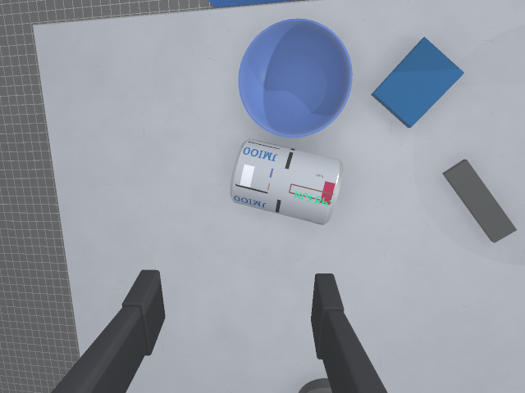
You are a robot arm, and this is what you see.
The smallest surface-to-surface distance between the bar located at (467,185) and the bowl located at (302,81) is 14 centimeters.
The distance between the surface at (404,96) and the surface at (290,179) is 16 centimeters.
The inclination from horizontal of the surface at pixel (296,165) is 38 deg.
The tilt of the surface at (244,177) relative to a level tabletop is 0 deg.
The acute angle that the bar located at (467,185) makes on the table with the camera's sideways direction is 52 deg.
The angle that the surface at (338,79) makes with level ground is 55 deg.
